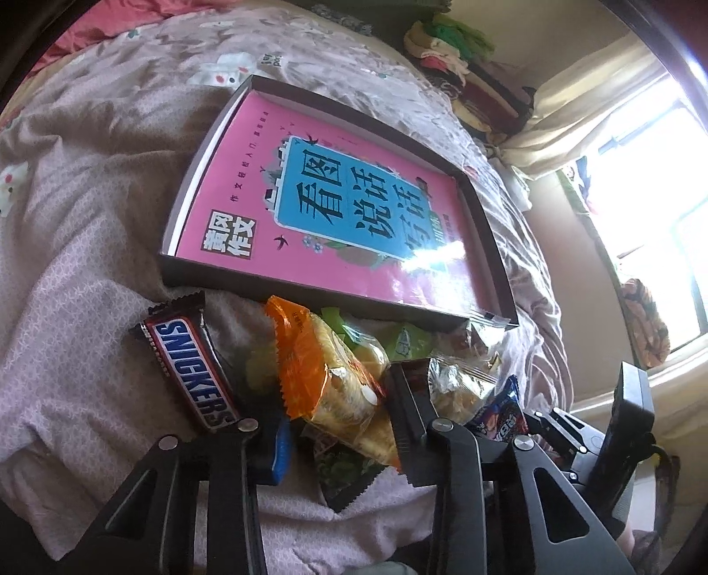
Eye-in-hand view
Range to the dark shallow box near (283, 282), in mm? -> about 129 millimetres
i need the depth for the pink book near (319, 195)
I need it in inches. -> about 8.1 inches
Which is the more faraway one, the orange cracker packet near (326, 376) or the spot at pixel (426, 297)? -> the spot at pixel (426, 297)
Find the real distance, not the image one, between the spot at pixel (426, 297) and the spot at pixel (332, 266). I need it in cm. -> about 8.8 centimetres
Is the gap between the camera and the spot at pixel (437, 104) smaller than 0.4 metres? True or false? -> false
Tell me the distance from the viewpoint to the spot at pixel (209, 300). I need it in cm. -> about 12.5 centimetres
